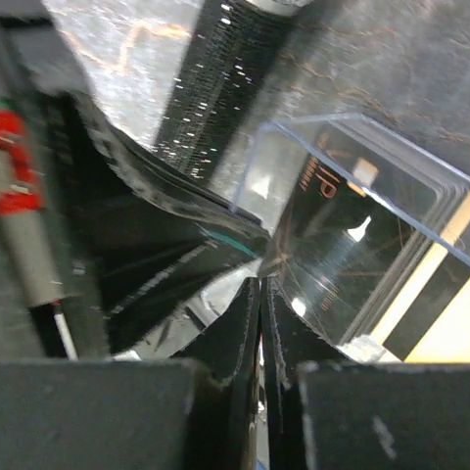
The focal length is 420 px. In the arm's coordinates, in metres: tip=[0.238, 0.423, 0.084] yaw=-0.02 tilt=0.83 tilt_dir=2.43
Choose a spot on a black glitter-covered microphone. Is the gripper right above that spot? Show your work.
Black glitter-covered microphone: pixel (242, 26)
Going straight down, the gripper lands at: (329, 246)
Gap right in the picture ~ -0.042 m
Gap up in the picture ~ 0.086 m
Picture right, in the arm's axes = (cos(yaw), sin(yaw)) = (cos(-0.02), sin(-0.02)) = (1.000, -0.020)
Picture up, in the arm's axes = (-sin(yaw), cos(yaw)) = (0.020, 1.000)
Move = gap right * picture right + gap up * picture up = -0.042 * (1.000, -0.020) + 0.086 * (0.020, 1.000) = (-0.040, 0.087) m
Goal = tip + move = (0.238, 0.423) + (-0.040, 0.087) = (0.198, 0.510) m
Distance to move = sqrt((-0.040)**2 + 0.087**2) = 0.096 m
Lined up (within 0.02 m)? 0.096 >= 0.02, so no
